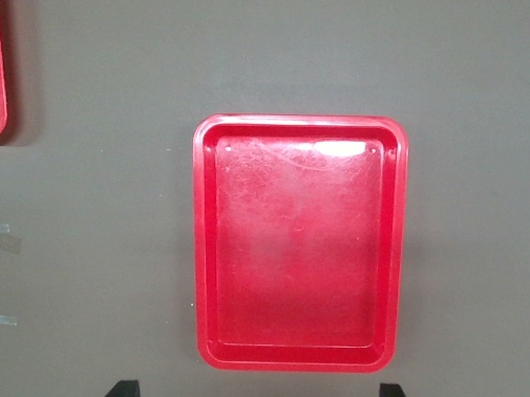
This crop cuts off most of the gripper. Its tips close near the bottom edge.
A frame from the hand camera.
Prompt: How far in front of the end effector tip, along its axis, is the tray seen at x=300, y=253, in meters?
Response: Around 0.386 metres.

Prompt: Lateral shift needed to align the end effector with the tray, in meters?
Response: 0.028 metres right.

